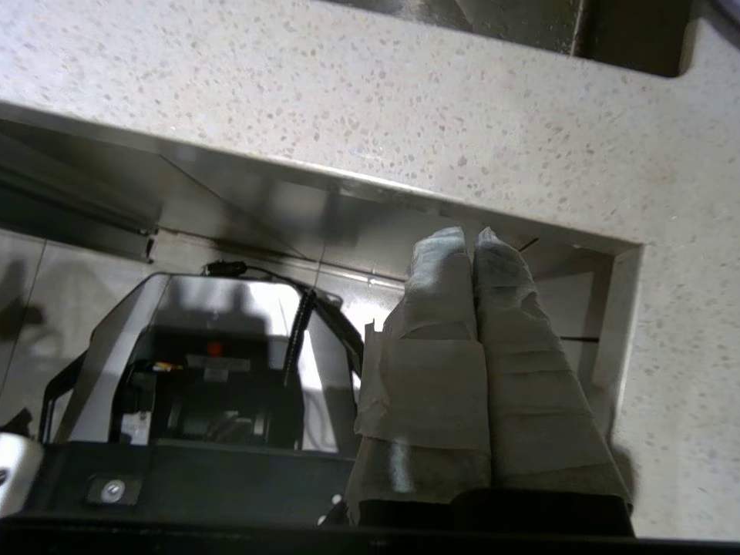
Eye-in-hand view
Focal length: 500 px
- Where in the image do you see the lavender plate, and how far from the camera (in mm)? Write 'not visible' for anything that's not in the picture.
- not visible
- Any counter in view?
- yep
